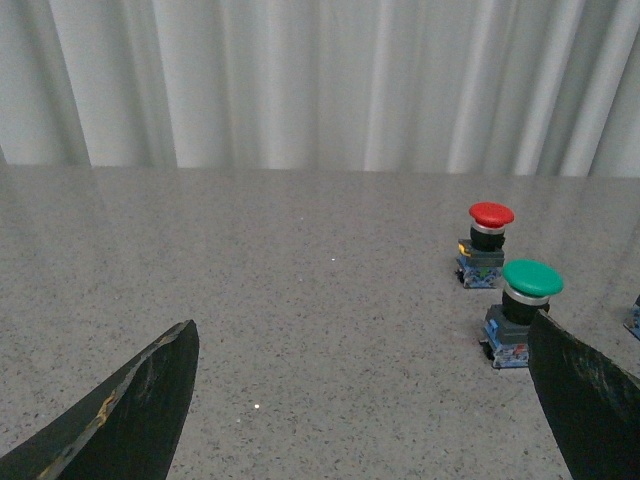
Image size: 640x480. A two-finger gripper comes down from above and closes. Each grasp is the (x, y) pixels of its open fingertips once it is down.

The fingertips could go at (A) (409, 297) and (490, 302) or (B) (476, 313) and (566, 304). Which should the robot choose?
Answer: B

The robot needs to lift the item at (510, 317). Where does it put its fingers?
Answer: [[479, 295], [569, 324]]

